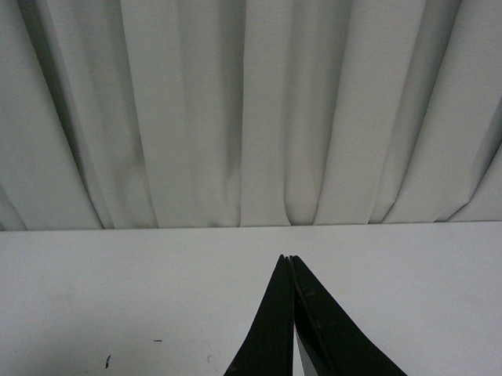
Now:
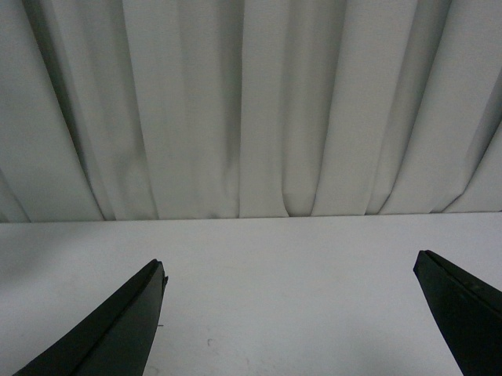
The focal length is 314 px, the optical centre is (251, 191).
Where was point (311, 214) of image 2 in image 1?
[313, 223]
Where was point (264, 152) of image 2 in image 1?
[266, 160]
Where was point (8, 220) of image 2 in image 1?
[4, 228]
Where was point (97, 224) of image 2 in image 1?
[95, 233]
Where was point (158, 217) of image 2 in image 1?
[157, 225]
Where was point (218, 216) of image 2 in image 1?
[218, 225]
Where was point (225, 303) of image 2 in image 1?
[225, 316]
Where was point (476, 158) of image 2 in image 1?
[483, 167]
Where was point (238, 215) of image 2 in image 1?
[238, 224]
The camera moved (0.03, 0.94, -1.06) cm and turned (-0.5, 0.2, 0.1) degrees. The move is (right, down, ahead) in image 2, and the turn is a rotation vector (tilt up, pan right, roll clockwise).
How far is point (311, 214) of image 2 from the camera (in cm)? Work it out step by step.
In image 1: (313, 223)
Lens distortion: small
Corrected for the turn = (313, 223) rotated by (0.5, -0.2, -0.1) degrees = (312, 220)
Disparity in y = 220 − 214 = 6 px, too small to triangulate
Depth ≈ 55.0 cm
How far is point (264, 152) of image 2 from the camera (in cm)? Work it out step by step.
In image 1: (266, 160)
Lens distortion: small
Corrected for the turn = (266, 160) rotated by (0.5, -0.2, -0.1) degrees = (265, 157)
Disparity in y = 157 − 152 = 5 px, too small to triangulate
Depth ≈ 45.4 cm
